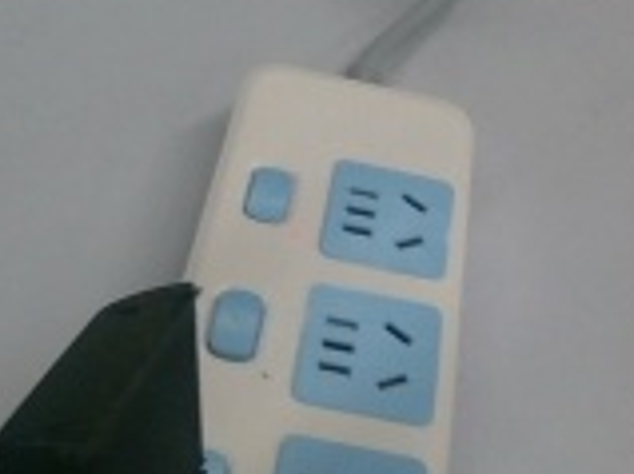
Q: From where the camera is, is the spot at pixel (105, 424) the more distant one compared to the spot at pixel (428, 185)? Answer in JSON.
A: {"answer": false}
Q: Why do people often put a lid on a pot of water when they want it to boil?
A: The lid traps heat, so the water boils sooner.
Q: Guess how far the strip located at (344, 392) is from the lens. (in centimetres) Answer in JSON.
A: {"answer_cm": 20.5}
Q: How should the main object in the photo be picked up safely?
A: Grip it by the sides of its casing, keeping clear of the socket slots and not pulling on the cord.
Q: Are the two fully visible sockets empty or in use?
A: Both are empty, with nothing plugged into them.
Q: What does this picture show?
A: A white power strip with blue sockets and switches lies on a plain pale surface, with a dark gripper finger reaching in from the lower left.
